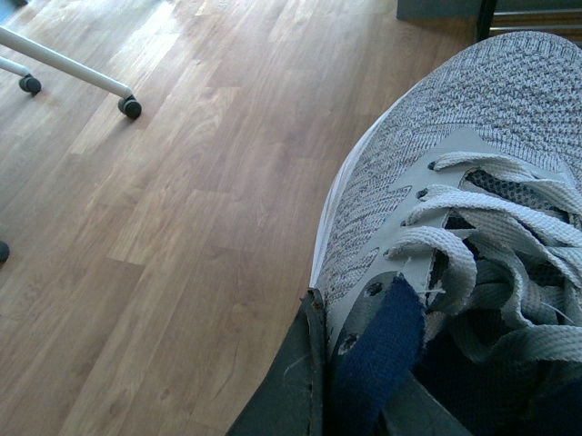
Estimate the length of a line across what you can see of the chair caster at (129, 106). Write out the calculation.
Physical size ≈ 5.5 cm
Edge pixels: (122, 99), (138, 115)
Apparent size = sqrt((138 - 122)^2 + (115 - 99)^2) = 23 px
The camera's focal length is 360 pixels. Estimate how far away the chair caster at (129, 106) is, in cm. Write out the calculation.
Depth = focal length * physical size / apparent size = 360 * 5.5 / 23 = 86.1 cm
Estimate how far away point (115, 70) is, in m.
1.14
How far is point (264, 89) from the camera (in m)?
0.92
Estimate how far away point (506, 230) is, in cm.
8.7
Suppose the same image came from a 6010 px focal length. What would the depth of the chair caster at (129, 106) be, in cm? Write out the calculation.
Depth = focal length * physical size / apparent size = 6010 * 5.5 / 23 = 1437.2 cm
